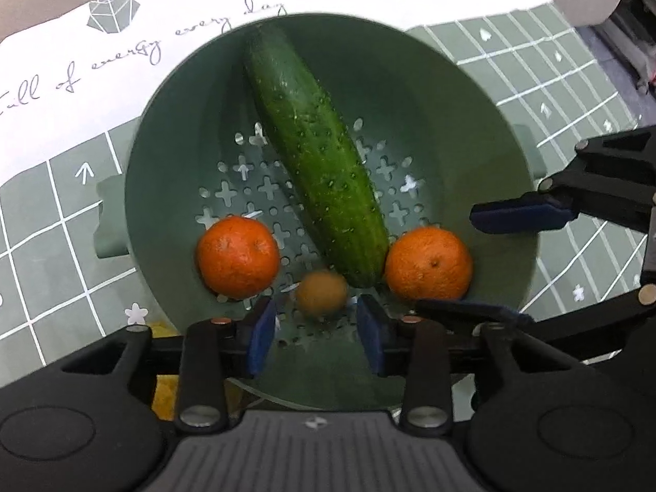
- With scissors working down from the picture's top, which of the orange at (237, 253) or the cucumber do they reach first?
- the cucumber
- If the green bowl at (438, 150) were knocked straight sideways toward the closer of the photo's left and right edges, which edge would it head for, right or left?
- right
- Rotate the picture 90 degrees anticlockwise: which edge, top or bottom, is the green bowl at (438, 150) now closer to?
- top
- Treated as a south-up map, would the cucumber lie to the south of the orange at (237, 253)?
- yes
